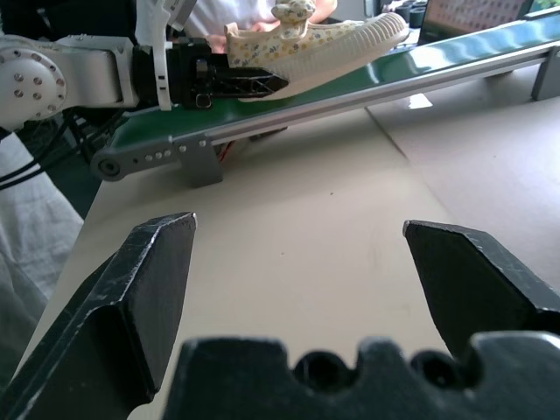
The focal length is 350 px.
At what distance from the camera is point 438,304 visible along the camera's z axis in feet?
0.282

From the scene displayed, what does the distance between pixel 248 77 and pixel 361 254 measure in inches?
7.88

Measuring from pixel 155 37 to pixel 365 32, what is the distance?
0.198 m

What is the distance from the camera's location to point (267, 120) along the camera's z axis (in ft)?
1.207

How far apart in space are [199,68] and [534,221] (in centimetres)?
32.4

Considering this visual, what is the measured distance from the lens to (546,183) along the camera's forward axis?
0.321 metres

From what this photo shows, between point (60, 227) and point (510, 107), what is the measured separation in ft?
2.855

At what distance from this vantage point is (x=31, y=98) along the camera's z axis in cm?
28.7

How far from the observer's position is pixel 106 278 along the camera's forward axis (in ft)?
0.204

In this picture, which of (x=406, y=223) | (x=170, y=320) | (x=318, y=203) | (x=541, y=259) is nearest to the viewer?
(x=170, y=320)

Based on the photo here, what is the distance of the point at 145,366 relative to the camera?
2.49 inches

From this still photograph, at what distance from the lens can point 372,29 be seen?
335 millimetres

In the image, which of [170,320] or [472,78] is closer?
[170,320]

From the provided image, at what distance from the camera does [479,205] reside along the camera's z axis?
315 millimetres

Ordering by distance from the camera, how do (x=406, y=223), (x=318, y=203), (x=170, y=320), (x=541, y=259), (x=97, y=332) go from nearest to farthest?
1. (x=97, y=332)
2. (x=170, y=320)
3. (x=406, y=223)
4. (x=541, y=259)
5. (x=318, y=203)

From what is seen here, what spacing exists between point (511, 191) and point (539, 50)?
17.3 cm

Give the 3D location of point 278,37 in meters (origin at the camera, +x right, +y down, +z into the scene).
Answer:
(0.002, -0.167, 0.339)

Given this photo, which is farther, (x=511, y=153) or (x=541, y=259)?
(x=511, y=153)

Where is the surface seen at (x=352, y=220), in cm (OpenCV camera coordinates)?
(7.0, 1.2, 32.2)

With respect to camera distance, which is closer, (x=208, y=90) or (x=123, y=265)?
(x=123, y=265)

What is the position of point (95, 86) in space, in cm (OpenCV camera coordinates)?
(-16.6, -11.1, 31.4)

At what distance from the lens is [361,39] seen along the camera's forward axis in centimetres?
33.7

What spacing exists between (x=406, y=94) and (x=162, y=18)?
0.254m
